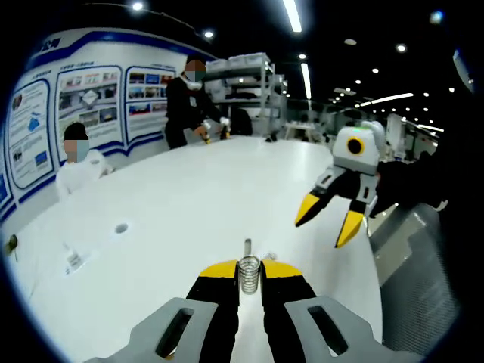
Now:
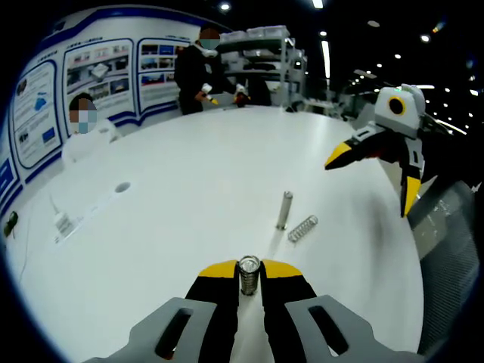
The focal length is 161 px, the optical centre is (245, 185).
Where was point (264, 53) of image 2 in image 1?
[245, 80]
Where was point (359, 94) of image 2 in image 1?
[340, 112]
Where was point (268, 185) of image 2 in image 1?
[239, 227]
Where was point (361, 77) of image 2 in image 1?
[341, 95]
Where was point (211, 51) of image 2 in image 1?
[195, 84]
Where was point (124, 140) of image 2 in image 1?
[117, 175]
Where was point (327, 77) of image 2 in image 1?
[308, 98]
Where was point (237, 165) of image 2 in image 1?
[215, 209]
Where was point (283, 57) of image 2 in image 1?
[263, 85]
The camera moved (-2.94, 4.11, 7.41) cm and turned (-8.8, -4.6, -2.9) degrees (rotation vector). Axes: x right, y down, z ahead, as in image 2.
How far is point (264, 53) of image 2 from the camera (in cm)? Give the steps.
Same point in image 1: (245, 80)
Lens distortion: too large to triangulate
Estimated depth ~ 266.0 cm
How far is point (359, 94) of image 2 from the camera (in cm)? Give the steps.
Same point in image 1: (340, 112)
Lens distortion: too large to triangulate
Estimated depth ~ 378.4 cm
